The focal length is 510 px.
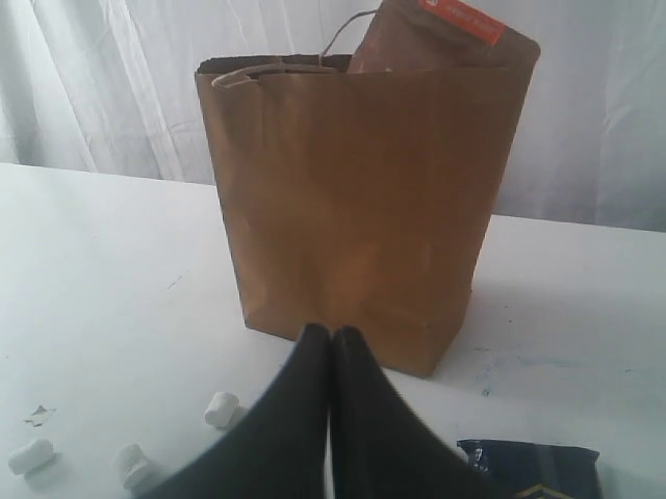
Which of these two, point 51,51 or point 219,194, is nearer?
point 219,194

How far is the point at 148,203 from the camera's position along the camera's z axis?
93.8cm

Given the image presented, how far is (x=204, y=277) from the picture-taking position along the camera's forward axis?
691mm

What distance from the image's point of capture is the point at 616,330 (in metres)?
0.503

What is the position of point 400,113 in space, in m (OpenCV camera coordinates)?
(0.049, -0.082, 0.370)

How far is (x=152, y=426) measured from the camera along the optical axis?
1.563 ft

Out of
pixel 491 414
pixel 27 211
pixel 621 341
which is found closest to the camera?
pixel 491 414

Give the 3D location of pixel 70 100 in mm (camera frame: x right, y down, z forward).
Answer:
(-583, -285, 1153)

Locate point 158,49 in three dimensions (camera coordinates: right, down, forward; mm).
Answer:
(-322, -333, 961)

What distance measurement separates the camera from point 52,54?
110.4 centimetres

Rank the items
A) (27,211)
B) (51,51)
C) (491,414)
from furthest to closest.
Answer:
1. (51,51)
2. (27,211)
3. (491,414)

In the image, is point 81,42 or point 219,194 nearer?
point 219,194

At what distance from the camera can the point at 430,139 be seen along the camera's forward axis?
14.59 inches

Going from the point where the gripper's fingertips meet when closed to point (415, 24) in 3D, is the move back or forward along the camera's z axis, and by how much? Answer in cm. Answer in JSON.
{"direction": "forward", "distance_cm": 23.2}

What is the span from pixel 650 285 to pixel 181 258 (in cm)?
59.1

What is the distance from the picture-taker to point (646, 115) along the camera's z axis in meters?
0.639

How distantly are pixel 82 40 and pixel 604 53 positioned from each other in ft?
3.095

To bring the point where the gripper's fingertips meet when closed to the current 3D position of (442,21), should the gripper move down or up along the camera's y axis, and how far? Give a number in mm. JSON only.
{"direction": "up", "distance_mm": 171}

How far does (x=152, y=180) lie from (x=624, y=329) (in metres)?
0.866

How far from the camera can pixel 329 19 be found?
2.543 ft

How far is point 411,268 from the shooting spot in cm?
42.8

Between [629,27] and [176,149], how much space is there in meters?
0.818

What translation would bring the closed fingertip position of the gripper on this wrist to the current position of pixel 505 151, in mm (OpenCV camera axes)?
(125, -87, 250)

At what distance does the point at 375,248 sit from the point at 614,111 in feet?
1.383

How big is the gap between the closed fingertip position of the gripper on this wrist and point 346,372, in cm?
2.7

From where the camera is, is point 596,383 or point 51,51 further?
point 51,51

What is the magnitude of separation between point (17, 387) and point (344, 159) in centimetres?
43.7
